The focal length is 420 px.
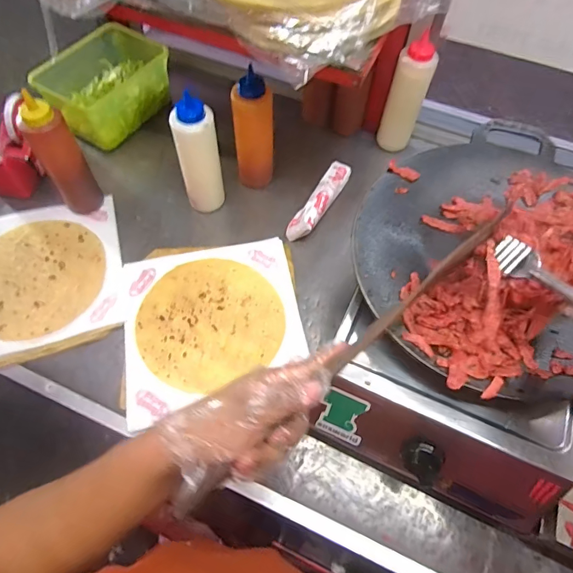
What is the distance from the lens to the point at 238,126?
2.173 feet

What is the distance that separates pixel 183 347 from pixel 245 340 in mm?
89

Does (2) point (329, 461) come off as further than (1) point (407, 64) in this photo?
No

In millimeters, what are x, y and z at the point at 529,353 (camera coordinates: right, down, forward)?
(255, 70, 444)

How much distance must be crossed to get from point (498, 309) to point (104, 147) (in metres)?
0.714

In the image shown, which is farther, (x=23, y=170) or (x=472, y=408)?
(x=23, y=170)

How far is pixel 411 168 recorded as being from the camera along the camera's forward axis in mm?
553

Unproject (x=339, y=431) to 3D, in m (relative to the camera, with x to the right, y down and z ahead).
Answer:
(0.063, 0.173, 0.507)

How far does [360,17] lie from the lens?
0.444 m

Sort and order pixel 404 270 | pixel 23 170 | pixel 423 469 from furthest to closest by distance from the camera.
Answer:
1. pixel 23 170
2. pixel 404 270
3. pixel 423 469

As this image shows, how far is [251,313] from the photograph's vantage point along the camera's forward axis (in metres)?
0.632

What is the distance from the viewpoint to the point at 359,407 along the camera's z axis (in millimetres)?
480

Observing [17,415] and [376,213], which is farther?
[17,415]

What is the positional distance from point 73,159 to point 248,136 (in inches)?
10.51

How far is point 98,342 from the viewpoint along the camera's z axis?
0.605 meters

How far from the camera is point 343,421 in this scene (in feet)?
1.628

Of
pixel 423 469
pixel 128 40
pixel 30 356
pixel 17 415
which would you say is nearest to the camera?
pixel 423 469

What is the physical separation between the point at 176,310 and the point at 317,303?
0.212 meters

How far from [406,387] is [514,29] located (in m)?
0.543

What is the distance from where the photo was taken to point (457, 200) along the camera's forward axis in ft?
1.795

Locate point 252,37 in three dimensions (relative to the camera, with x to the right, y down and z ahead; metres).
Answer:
(-0.038, -0.277, 0.472)

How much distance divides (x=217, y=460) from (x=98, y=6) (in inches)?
21.66

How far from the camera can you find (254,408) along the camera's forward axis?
0.330 meters
